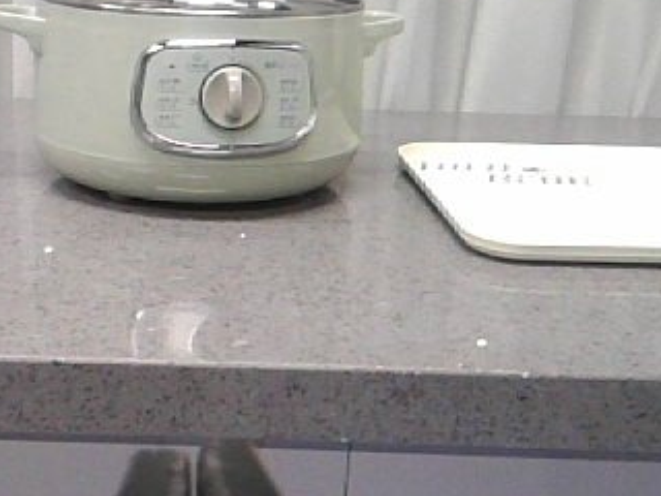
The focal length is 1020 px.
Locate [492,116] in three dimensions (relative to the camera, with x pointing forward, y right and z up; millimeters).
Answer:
(1107, 167, 137)

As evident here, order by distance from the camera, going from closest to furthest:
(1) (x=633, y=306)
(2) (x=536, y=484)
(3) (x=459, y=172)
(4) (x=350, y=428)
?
(4) (x=350, y=428) < (2) (x=536, y=484) < (1) (x=633, y=306) < (3) (x=459, y=172)

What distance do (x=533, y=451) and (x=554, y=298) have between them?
0.103 metres

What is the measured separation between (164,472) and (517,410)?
1.338 ft

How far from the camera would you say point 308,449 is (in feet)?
1.643

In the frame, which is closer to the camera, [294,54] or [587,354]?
[587,354]

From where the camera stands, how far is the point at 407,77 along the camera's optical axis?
1096 millimetres

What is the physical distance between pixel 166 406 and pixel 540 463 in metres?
0.186

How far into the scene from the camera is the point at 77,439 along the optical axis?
479 mm

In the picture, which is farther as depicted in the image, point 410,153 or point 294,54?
point 410,153

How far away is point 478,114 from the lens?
111.7 cm

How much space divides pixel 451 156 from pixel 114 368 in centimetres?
48.0

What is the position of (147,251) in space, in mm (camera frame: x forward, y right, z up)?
(614, -110, -2)

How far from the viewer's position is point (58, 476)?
487 millimetres

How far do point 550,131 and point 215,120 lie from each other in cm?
49.5

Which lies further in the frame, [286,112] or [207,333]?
[286,112]

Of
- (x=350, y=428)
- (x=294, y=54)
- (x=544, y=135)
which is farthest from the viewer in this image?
(x=544, y=135)

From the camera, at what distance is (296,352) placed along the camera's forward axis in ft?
1.615

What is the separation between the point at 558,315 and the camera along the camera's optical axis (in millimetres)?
564

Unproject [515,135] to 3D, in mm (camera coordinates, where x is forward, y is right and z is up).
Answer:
(1013, 173, 107)

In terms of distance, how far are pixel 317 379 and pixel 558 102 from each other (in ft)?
2.384

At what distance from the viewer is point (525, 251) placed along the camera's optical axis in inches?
25.16

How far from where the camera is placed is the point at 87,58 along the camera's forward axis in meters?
0.655
